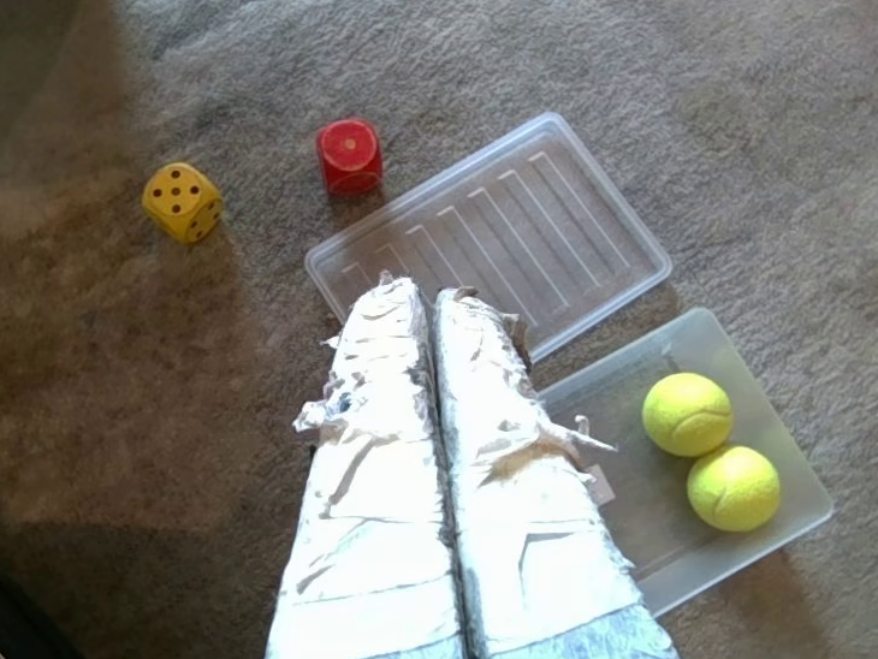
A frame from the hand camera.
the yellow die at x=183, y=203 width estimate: 6.4 cm.
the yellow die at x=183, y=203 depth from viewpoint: 63.8 cm.
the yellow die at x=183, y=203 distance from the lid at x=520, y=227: 28.9 cm.
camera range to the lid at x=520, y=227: 68.1 cm.
